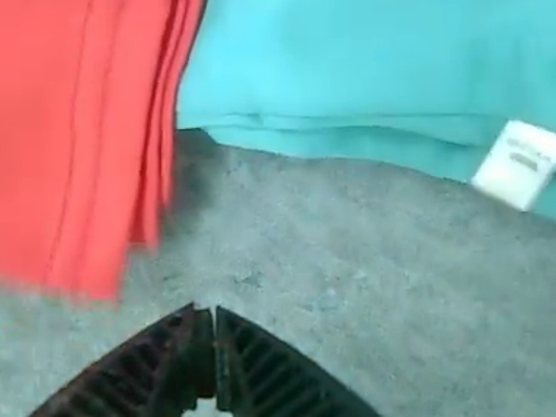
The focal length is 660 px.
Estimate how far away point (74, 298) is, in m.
0.192
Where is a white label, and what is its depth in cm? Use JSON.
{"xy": [520, 163], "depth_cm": 15.0}
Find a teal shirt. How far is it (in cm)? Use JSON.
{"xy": [446, 27], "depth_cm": 13.6}
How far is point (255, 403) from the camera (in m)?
0.108
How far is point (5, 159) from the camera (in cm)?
17.4
